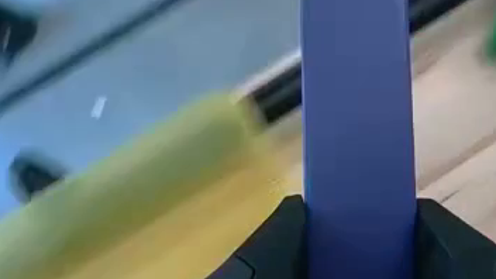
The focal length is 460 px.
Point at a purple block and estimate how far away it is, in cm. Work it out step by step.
Position in the image: (355, 42)
Opposite edges: (305, 162), (413, 159)
Size in pixels = √((413 − 305)² + (162 − 159)²) = 108 px
True size ≈ 2.3 cm
Depth = focal length × true size / size in pixels = 460 × 2.3 / 108 = 9.8 cm
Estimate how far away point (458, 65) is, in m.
0.294
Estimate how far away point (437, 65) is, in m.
0.298
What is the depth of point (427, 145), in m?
0.275
